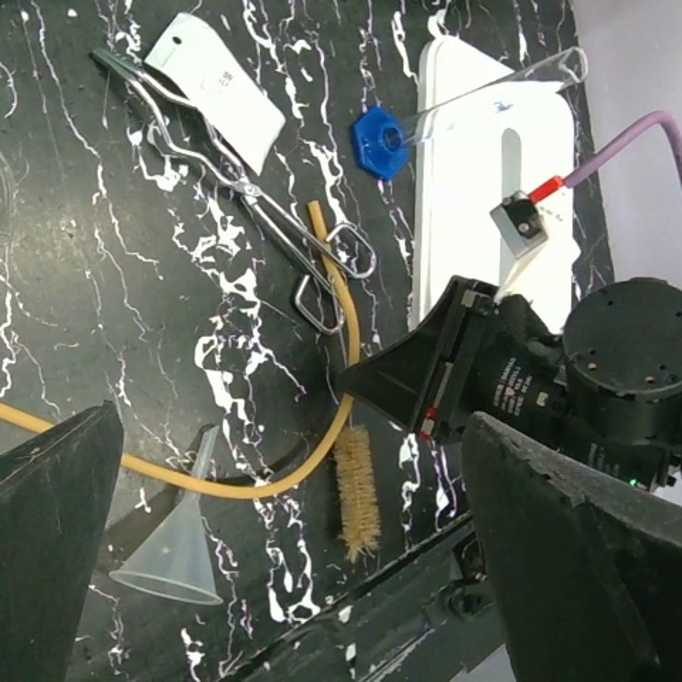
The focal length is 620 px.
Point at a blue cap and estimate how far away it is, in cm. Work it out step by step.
Position in the image: (375, 127)
Edges: (356, 120), (401, 165)
Apparent span = sqrt((401 - 356)^2 + (165 - 120)^2) = 64 px
True span: about 5.1 cm
Depth = focal length * true span / apparent span = 620 * 5.1 / 64 = 49.4 cm
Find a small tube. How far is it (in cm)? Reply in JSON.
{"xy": [560, 71], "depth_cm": 34.7}
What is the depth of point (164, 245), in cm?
37.4
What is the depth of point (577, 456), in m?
0.33
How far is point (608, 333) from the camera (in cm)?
26.2
